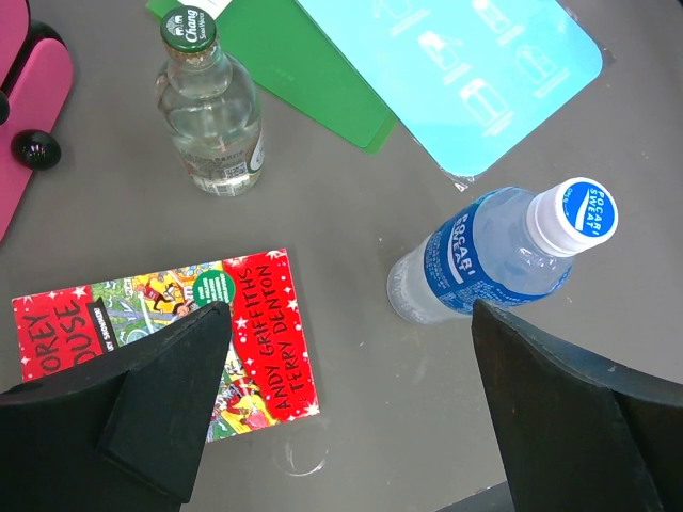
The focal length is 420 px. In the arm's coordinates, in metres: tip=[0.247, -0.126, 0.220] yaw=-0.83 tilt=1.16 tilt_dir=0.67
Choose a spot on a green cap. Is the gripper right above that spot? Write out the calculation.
Green cap: at (188, 27)
Going straight down, the gripper lands at: (311, 347)
Gap right in the picture ≈ -0.077 m
Gap up in the picture ≈ 0.142 m
Picture right, in the arm's axes = (cos(yaw), sin(yaw)) = (cos(-0.83), sin(-0.83)) = (0.675, -0.738)
Picture up, in the arm's axes = (-sin(yaw), cos(yaw)) = (0.738, 0.675)
Move = gap right × picture right + gap up × picture up = -0.077 × (0.675, -0.738) + 0.142 × (0.738, 0.675) = (0.053, 0.153) m
Target = tip + move = (0.247, -0.126) + (0.053, 0.153) = (0.300, 0.027) m
Length of the move = √(0.053² + 0.153²) = 0.162 m
Lined up (within 0.02 m)? 0.162 ≥ 0.02, so no
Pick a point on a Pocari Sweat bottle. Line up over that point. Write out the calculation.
Pocari Sweat bottle: at (506, 251)
Going straight down, the gripper lands at: (311, 347)
Gap right in the picture ≈ 0.080 m
Gap up in the picture ≈ 0.034 m
Picture right, in the arm's axes = (cos(yaw), sin(yaw)) = (cos(-0.83), sin(-0.83)) = (0.675, -0.738)
Picture up, in the arm's axes = (-sin(yaw), cos(yaw)) = (0.738, 0.675)
Move = gap right × picture right + gap up × picture up = 0.080 × (0.675, -0.738) + 0.034 × (0.738, 0.675) = (0.079, -0.036) m
Target = tip + move = (0.247, -0.126) + (0.079, -0.036) = (0.326, -0.162) m
Length of the move = √(0.079² + (-0.036)²) = 0.087 m
Lined up before the move (within 0.02 m)? 0.087 ≥ 0.02, so no
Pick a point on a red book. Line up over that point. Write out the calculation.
Red book: at (69, 325)
Going straight down, the gripper lands at: (311, 347)
Gap right in the picture ≈ -0.177 m
Gap up in the picture ≈ 0.010 m
Picture right, in the arm's axes = (cos(yaw), sin(yaw)) = (cos(-0.83), sin(-0.83)) = (0.675, -0.738)
Picture up, in the arm's axes = (-sin(yaw), cos(yaw)) = (0.738, 0.675)
Move = gap right × picture right + gap up × picture up = -0.177 × (0.675, -0.738) + 0.010 × (0.738, 0.675) = (-0.112, 0.137) m
Target = tip + move = (0.247, -0.126) + (-0.112, 0.137) = (0.135, 0.011) m
Length of the move = √((-0.112)² + 0.137²) = 0.177 m
Lined up before the move (within 0.02 m)? 0.177 ≥ 0.02, so no
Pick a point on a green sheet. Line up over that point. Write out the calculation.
Green sheet: at (288, 56)
Going straight down, the gripper lands at: (311, 347)
Gap right in the picture ≈ -0.031 m
Gap up in the picture ≈ 0.271 m
Picture right, in the arm's axes = (cos(yaw), sin(yaw)) = (cos(-0.83), sin(-0.83)) = (0.675, -0.738)
Picture up, in the arm's axes = (-sin(yaw), cos(yaw)) = (0.738, 0.675)
Move = gap right × picture right + gap up × picture up = -0.031 × (0.675, -0.738) + 0.271 × (0.738, 0.675) = (0.179, 0.206) m
Target = tip + move = (0.247, -0.126) + (0.179, 0.206) = (0.426, 0.080) m
Length of the move = √(0.179² + 0.206²) = 0.273 m
Lined up before the move (within 0.02 m)? 0.273 ≥ 0.02, so no
